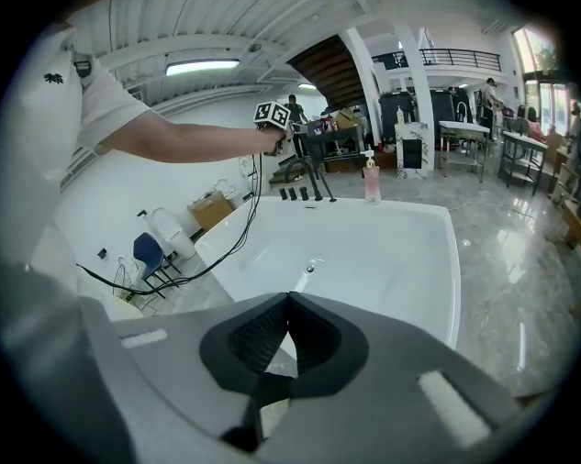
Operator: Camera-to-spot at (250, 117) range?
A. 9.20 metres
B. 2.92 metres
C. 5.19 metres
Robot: B
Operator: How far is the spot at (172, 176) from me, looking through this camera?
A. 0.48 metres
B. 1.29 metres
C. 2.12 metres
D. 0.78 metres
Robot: C
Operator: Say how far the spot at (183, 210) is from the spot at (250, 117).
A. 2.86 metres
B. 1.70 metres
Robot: A
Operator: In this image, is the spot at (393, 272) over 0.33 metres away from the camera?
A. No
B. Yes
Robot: B
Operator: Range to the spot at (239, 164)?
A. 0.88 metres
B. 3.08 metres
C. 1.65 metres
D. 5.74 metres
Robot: B
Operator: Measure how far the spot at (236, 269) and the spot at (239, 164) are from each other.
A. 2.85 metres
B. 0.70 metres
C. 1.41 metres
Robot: A
